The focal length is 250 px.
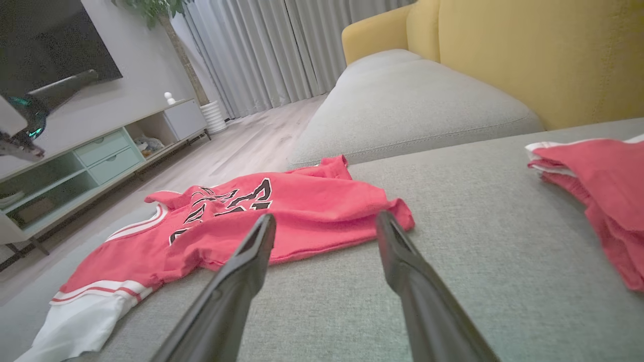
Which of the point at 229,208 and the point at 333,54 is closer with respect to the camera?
the point at 229,208

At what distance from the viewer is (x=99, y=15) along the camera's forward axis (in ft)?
7.176

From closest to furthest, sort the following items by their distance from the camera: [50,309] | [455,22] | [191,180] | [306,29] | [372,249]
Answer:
[372,249] < [50,309] < [455,22] < [191,180] < [306,29]

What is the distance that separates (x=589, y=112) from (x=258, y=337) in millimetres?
595

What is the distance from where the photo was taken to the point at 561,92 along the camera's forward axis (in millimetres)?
429

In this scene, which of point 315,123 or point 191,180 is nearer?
point 315,123

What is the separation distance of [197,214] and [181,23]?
3.979m

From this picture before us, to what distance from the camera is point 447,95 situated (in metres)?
0.585

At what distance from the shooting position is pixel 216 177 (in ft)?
5.627

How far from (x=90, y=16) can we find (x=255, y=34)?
1.737 m

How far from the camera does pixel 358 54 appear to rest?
2436 millimetres

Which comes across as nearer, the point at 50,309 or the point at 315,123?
the point at 50,309

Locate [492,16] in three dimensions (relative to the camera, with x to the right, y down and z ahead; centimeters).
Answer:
(45.6, -49.7, 64.0)

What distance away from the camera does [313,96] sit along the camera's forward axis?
11.592 ft

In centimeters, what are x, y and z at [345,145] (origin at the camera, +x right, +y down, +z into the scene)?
(5.1, -12.5, 55.0)

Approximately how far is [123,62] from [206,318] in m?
3.322

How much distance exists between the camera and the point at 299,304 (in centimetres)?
18.0

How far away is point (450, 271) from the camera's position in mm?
166

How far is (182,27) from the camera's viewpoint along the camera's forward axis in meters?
3.164

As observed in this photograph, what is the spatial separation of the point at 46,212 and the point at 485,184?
7.931ft

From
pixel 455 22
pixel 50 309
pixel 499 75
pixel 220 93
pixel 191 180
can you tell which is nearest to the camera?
pixel 50 309

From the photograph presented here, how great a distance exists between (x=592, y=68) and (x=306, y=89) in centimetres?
347.9

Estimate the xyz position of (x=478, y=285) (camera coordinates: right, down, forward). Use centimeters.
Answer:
(9.8, 5.3, 15.3)
